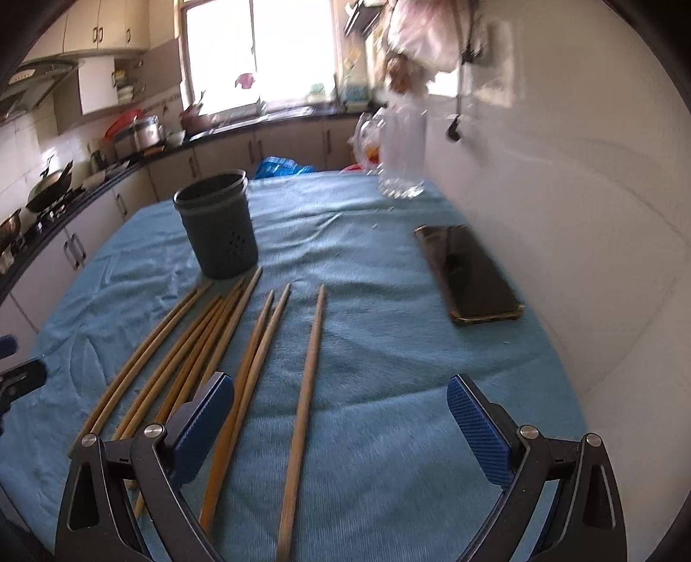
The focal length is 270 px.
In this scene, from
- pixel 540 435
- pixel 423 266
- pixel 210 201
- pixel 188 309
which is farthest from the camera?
pixel 423 266

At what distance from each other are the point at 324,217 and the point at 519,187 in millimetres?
350

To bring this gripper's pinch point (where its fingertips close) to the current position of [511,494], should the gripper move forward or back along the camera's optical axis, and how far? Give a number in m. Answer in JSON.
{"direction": "back", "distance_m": 0.088}

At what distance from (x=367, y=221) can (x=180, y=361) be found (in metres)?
0.288

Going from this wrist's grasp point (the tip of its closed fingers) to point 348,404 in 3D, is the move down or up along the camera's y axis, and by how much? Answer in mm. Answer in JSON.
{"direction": "down", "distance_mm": 37}

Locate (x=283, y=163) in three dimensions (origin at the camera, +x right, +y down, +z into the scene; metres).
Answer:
(-0.200, -0.479, 0.841)

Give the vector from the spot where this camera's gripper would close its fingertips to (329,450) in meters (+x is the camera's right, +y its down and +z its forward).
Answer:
(-0.008, 0.061, 0.021)

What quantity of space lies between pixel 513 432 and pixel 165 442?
0.364 feet

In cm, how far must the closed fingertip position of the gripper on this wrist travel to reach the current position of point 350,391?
6.2

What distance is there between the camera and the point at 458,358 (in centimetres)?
19.5

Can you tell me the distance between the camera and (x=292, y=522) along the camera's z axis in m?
0.113

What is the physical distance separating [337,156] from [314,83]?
0.768m

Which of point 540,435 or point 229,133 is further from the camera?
point 229,133

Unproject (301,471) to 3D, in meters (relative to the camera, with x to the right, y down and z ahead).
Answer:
(-0.024, 0.108, 0.140)

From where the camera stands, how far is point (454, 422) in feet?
0.512

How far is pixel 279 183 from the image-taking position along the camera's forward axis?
1.646ft

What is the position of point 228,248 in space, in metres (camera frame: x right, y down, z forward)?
(-0.118, -0.053, 0.261)

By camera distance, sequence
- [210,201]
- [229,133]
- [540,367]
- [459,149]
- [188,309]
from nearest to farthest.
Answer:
[540,367] → [210,201] → [188,309] → [459,149] → [229,133]

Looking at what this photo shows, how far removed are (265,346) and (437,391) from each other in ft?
0.455

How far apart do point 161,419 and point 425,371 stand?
0.690 ft

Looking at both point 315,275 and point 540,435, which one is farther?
point 315,275

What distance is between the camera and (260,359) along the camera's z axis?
19.9 cm

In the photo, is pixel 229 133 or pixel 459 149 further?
pixel 229 133

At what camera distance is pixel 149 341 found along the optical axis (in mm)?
216

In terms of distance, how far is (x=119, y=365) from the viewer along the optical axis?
0.195 m

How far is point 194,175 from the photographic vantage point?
126.9 centimetres

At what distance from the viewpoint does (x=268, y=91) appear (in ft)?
4.670
